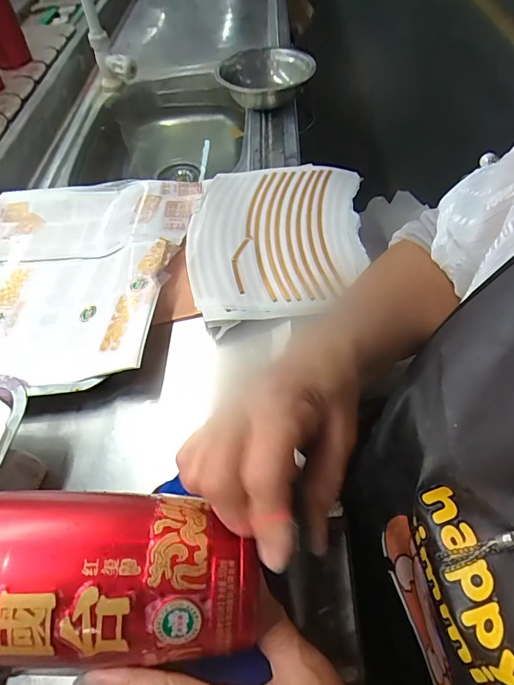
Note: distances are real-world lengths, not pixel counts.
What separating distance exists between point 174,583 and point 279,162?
1.842 ft

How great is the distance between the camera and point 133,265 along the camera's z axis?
49.3 cm

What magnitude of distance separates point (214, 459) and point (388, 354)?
0.163 m

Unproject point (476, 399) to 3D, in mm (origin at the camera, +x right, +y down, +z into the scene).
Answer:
(110, 29, 210)

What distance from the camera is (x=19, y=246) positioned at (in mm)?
568

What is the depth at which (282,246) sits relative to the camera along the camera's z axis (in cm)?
49.8

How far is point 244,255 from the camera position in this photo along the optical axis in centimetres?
49.8

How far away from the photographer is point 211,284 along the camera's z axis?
46.5cm

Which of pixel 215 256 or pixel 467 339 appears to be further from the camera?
pixel 215 256

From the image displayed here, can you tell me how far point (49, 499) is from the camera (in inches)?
9.58

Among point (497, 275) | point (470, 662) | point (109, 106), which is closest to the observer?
point (470, 662)

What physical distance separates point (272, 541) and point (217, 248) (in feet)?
1.254

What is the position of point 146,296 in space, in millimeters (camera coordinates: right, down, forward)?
(-118, -49, 446)

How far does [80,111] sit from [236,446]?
0.897 metres

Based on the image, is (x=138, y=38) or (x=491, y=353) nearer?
(x=491, y=353)

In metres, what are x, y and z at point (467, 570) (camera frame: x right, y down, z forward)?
(0.106, 0.115, 0.211)

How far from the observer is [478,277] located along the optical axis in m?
0.265

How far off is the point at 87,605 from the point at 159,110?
955 millimetres

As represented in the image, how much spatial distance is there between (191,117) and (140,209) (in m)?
0.412

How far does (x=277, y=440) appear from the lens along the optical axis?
0.183 meters

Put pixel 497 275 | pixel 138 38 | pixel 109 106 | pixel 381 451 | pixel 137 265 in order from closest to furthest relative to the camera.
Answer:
1. pixel 497 275
2. pixel 381 451
3. pixel 137 265
4. pixel 109 106
5. pixel 138 38

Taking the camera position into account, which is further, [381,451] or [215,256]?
[215,256]

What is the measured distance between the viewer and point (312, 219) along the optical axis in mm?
522
